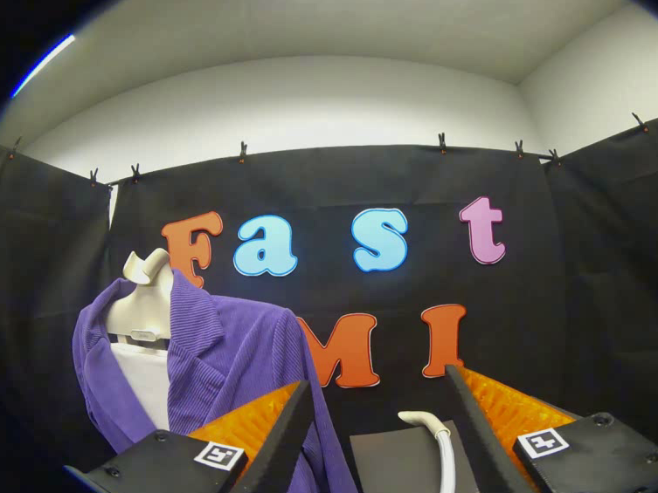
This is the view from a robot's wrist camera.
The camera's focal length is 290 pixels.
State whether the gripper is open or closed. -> The gripper is open.
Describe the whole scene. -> A gripper with orange and black fingers faces a room hung with black cloth, with a white wall and ceiling above. Orange, light blue and pink letters are fixed to the cloth. A purple corduroy jacket hangs on a white form at the left, and a pale curved object stands out against a dark grey surface near the bottom.
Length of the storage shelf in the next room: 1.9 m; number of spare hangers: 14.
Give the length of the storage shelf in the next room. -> 1.9 m
Does the camera see the pale mannequin bust at (147,307) from a shorter distance than the spot at pixel (157,211)? Yes or no? -> Yes
I want to know how far the spot at (405,469) is from the camera. -> 394 millimetres
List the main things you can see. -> There is a corduroy jacket on a white form, colourful letters on black cloth, clips along the cloth's top edge, a pale curved object on a dark grey surface, and two orange-and-black gripper fingers.
